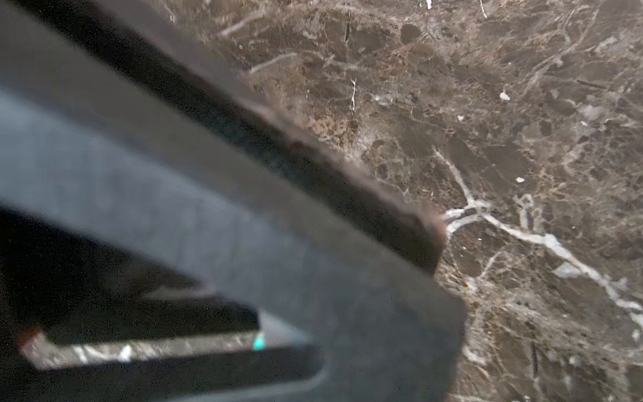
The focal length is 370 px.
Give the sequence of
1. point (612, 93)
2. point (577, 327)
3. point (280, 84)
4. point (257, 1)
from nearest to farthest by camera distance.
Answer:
point (577, 327)
point (612, 93)
point (280, 84)
point (257, 1)

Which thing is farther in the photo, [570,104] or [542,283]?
[570,104]

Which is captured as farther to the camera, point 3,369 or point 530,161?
point 530,161

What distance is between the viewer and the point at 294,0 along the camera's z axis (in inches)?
12.87

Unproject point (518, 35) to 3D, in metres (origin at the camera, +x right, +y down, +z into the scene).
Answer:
(0.138, -0.107, 0.253)

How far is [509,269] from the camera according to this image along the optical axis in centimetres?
20.3

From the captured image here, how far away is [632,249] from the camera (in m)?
0.188

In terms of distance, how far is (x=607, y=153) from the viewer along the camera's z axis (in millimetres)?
208

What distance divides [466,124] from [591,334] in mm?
134

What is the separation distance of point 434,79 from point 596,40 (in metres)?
0.106

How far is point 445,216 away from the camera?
22.4 centimetres

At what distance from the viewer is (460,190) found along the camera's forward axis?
22.8 cm

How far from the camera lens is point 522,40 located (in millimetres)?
250

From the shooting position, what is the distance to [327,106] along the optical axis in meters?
0.279

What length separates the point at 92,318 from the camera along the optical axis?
0.073m

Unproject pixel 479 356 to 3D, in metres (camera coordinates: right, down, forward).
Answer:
(0.086, 0.078, 0.193)

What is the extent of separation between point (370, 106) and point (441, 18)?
85 millimetres

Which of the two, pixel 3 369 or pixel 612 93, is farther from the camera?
pixel 612 93

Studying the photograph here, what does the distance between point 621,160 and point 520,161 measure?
55 mm

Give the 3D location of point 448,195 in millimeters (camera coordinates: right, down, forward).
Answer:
(80, -3, 229)

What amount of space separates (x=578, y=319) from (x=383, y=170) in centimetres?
13.7

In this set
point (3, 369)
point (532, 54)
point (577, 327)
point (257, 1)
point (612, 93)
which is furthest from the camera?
point (257, 1)
